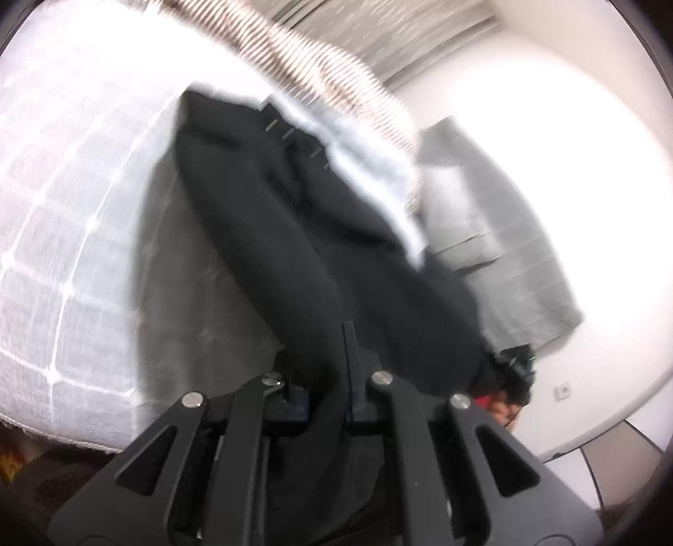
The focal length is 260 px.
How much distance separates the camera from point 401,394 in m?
0.076

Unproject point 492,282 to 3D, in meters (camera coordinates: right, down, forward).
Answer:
(0.858, 0.080, 1.133)

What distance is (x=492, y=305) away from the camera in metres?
1.101

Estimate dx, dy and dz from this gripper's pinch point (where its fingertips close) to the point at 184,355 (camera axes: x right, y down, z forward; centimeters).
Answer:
(-12.0, 4.1, 5.7)

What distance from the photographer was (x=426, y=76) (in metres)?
1.945

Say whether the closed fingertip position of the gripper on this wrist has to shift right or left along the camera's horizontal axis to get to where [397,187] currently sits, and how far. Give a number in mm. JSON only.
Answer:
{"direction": "right", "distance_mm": 324}

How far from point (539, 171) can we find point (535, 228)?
1.579 feet

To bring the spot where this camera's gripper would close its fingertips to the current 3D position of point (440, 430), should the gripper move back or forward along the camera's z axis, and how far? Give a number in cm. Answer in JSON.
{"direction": "back", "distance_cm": 6.4}

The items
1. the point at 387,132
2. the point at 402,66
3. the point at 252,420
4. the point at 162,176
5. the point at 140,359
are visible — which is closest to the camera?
the point at 252,420

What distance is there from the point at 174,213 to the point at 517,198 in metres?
1.640

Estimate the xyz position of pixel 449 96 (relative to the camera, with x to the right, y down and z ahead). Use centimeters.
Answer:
(110.3, -151.9, 174.2)

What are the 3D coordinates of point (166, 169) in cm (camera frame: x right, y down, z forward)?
(-18.8, -11.5, 24.9)

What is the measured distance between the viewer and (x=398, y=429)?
6.0 centimetres

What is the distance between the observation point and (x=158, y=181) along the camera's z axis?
0.234 metres

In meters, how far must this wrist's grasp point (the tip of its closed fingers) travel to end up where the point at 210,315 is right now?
0.145

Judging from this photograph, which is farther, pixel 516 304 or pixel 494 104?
pixel 494 104

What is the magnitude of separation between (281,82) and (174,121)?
0.634m

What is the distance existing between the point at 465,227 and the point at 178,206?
50.67 inches

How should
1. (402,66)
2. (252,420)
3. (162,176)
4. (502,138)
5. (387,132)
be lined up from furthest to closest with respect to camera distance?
(402,66) → (502,138) → (387,132) → (162,176) → (252,420)

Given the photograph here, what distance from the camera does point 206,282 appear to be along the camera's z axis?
0.784ft

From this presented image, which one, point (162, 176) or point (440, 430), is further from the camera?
point (162, 176)

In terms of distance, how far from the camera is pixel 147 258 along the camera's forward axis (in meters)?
0.196

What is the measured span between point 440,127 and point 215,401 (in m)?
2.141

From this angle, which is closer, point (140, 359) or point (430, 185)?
point (140, 359)

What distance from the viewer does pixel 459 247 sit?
1163 millimetres

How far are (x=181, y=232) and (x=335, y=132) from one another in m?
0.800

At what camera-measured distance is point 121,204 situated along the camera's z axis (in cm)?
18.7
